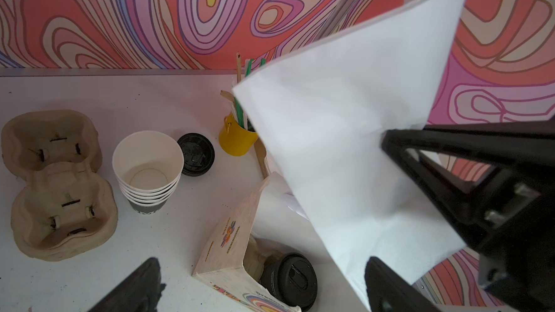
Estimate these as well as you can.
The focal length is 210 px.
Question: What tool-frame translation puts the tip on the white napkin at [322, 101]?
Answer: 3.2 cm right, 5.9 cm up and 5.0 cm forward to get there.

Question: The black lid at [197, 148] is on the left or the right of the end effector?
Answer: Left, that's it.

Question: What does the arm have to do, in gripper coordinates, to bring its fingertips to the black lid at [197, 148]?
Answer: Measured from the fingertips in the tool frame, the black lid at [197, 148] lies 15.4 cm left, 13.3 cm down and 38.9 cm forward.

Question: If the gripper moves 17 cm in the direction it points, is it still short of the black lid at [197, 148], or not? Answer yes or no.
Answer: yes

